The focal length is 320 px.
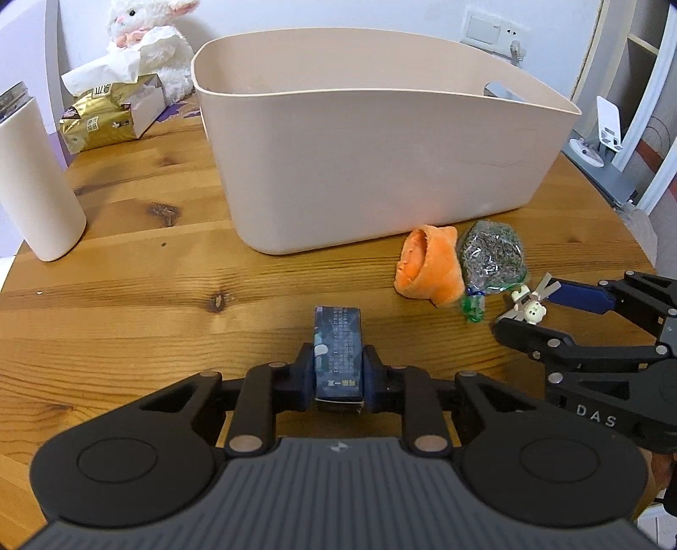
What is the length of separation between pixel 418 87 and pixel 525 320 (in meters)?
0.293

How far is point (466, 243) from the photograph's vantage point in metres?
0.206

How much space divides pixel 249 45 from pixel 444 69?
0.224 m

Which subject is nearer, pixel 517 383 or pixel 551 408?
pixel 551 408

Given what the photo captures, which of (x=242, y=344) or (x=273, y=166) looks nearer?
(x=273, y=166)

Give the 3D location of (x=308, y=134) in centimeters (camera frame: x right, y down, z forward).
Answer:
(-1.4, -6.3, 13.0)

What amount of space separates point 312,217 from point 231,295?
0.072 meters

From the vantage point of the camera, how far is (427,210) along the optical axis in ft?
0.680

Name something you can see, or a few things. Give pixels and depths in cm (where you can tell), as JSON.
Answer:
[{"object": "small dark blue box", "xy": [337, 353], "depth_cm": 13.5}, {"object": "gold tissue pack", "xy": [102, 123], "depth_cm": 28.3}, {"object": "large beige plastic bin", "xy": [372, 161], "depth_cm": 15.5}, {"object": "cream tumbler", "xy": [34, 186]}, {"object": "white plush lamb", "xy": [148, 47], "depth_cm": 28.8}]

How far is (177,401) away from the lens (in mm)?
82

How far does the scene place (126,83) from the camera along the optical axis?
0.935ft

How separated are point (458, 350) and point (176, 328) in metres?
0.174

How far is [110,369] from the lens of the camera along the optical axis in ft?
0.501

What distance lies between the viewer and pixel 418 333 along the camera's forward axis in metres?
0.186

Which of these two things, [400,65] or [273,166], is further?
[400,65]

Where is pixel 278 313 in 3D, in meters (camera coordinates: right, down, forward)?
(-0.037, 0.023, 0.188)

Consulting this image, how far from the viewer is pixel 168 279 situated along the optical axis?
196mm

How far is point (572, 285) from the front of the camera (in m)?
0.173
